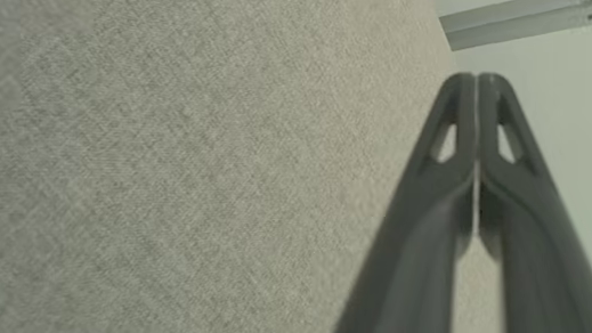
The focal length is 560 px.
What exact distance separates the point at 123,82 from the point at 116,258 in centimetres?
5.3

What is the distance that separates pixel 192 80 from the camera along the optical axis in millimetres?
212

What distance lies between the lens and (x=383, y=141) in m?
0.321

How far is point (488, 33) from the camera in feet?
2.534

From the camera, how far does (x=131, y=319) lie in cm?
19.4

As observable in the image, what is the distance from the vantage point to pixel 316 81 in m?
0.270

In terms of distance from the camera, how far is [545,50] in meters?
0.755

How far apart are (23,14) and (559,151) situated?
854 mm

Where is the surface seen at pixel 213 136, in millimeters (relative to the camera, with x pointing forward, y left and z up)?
(219, 29, 12)

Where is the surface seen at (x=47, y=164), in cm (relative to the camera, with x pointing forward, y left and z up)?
(17.4, 6.5, 0.2)

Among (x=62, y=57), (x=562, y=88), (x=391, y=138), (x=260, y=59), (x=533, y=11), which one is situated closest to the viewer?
(x=62, y=57)

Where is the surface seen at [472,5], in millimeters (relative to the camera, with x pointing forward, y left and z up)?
(749, -246, 228)

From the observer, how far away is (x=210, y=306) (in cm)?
21.7

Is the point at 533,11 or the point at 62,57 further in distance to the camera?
the point at 533,11

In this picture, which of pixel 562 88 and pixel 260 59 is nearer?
pixel 260 59

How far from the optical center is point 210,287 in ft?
0.710

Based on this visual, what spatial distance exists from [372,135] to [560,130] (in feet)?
2.140

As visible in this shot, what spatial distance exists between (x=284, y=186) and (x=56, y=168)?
0.094m

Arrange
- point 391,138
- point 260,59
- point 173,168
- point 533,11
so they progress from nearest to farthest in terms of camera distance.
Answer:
point 173,168 < point 260,59 < point 391,138 < point 533,11

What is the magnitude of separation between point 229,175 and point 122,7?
70 mm

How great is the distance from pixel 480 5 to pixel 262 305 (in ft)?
2.092

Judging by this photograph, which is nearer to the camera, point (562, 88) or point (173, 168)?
point (173, 168)

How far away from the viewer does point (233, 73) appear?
0.227 meters
